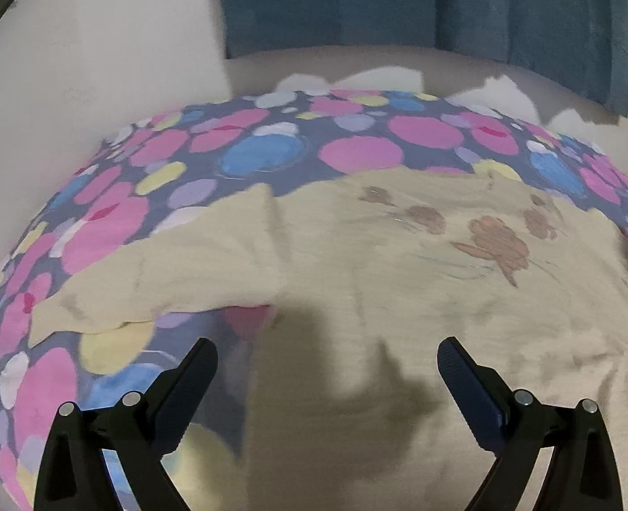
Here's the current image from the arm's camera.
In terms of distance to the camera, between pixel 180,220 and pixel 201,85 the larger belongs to pixel 201,85.
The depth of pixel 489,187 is 32.2 centimetres.
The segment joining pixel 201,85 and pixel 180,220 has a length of 63.2 centimetres.
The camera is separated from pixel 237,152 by 44.2 centimetres.
